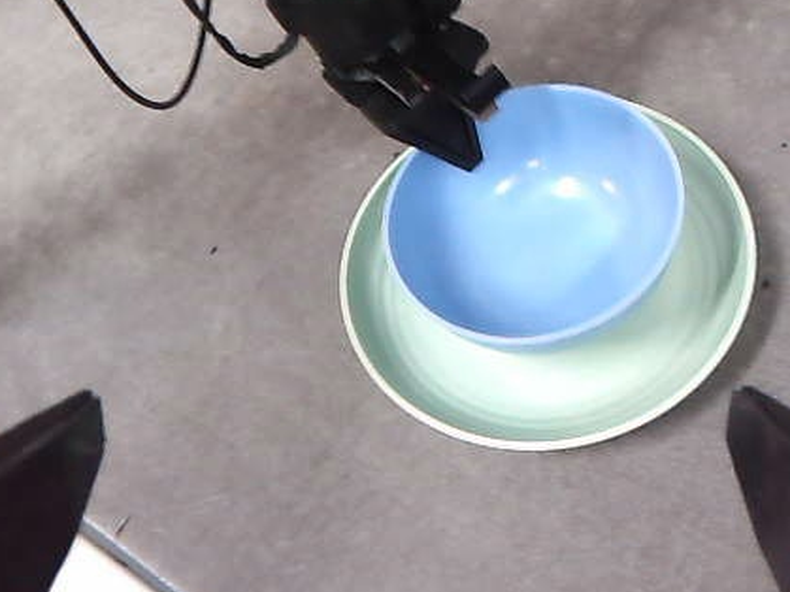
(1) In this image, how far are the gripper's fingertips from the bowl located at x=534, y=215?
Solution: 0.324 m
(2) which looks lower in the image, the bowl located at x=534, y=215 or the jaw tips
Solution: the jaw tips
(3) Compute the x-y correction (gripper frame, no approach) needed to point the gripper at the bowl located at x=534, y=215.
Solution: 0.062 m to the right, 0.089 m down
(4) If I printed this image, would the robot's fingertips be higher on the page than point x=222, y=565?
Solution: yes
